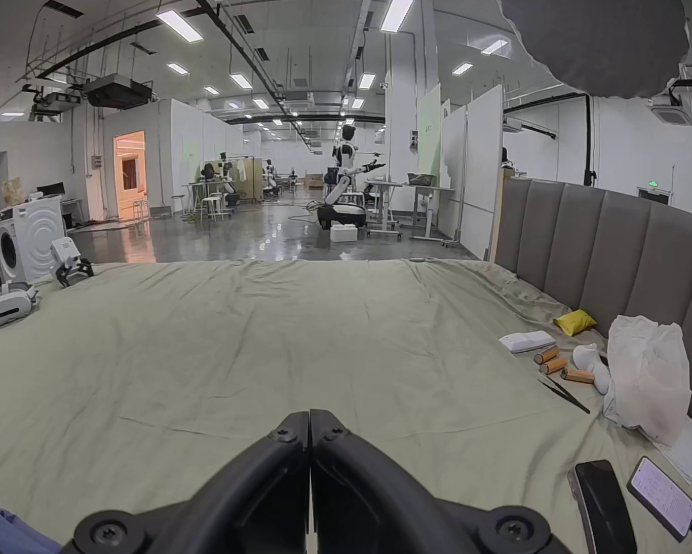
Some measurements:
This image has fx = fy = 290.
Along the camera's viewing axis, the point at (259,236) is 3853 mm out.
Between the point at (532,264) and the point at (259,236), the distance is 3561 mm.
The distance from the point at (203,102) to the point at (542,261) is 8198 mm.
Between the point at (203,102) and the point at (532,264), the more distant from the lens is the point at (203,102).
From the lens, the point at (482,402) is about 380 mm away.
Looking through the camera, the point at (291,67) is about 6211 mm away.
The camera sees the point at (239,337) at a depth of 518 mm.
